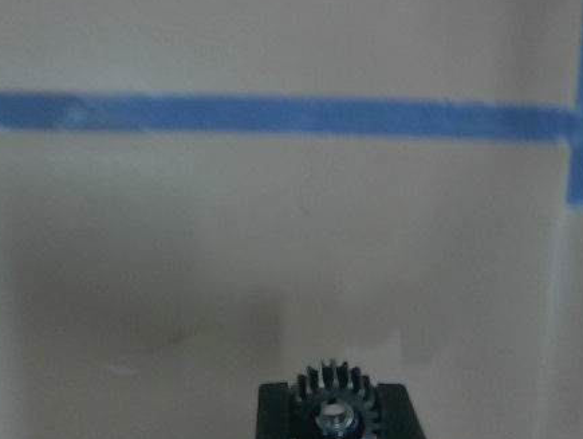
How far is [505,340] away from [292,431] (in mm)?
91

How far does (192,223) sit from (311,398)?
71mm

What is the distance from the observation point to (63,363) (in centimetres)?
20.3

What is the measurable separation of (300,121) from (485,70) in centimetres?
5.7

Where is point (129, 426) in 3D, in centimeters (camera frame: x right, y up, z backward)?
(-5.4, -6.8, -20.8)

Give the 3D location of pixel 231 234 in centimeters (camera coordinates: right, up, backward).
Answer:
(-1.9, -0.5, -19.5)

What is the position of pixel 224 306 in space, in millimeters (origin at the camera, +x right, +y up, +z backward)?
(-21, -28, -199)

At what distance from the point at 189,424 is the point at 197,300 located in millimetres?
44

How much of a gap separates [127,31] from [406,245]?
107 mm

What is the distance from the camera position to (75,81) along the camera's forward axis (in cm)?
18.6

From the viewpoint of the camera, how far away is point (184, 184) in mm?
191

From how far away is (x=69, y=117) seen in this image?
0.188m

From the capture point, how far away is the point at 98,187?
192 mm

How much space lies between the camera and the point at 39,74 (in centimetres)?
18.5

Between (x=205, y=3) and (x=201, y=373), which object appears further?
(x=201, y=373)

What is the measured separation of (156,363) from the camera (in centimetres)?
20.3

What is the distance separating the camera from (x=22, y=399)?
20.5 centimetres

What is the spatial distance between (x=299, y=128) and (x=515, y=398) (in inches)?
4.43

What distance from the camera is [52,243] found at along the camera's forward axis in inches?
7.68
